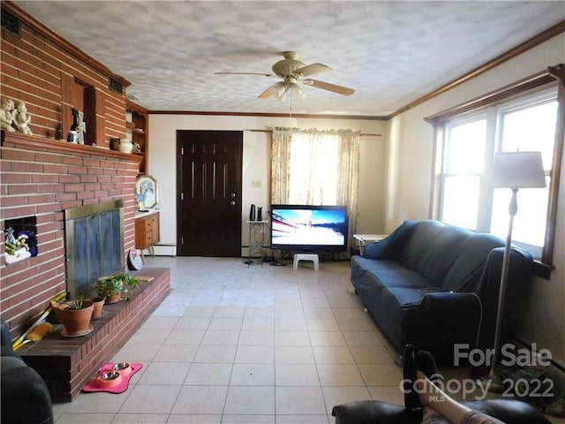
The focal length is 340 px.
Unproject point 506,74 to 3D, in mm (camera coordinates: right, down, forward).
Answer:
(1823, -1118, 2764)

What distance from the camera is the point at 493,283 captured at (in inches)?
92.1

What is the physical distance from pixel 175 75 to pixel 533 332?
153 inches

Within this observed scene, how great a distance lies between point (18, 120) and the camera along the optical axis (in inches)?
82.4

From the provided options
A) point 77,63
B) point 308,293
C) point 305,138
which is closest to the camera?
point 77,63

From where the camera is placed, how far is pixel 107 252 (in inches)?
130

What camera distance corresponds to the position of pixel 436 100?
3.94 m

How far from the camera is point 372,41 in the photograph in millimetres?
2598

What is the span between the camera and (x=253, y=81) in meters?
3.68

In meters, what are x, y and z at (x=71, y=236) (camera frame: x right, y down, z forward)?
(-1.66, 0.19, 2.66)

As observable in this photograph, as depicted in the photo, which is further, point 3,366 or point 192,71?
point 192,71

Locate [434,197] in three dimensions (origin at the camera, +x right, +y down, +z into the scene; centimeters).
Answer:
(181, -17, 403)

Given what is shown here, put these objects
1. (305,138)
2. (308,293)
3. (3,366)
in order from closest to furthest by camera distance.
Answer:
(3,366) < (308,293) < (305,138)

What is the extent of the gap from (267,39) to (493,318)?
102 inches

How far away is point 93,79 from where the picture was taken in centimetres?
313

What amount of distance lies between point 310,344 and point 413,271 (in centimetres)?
137

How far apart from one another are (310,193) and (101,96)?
10.8 ft

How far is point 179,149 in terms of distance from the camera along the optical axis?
5621 millimetres

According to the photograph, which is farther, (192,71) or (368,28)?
(192,71)

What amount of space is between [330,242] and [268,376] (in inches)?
124

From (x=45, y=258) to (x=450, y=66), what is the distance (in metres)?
3.67

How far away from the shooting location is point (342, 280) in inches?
182

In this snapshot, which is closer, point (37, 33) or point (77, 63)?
point (37, 33)
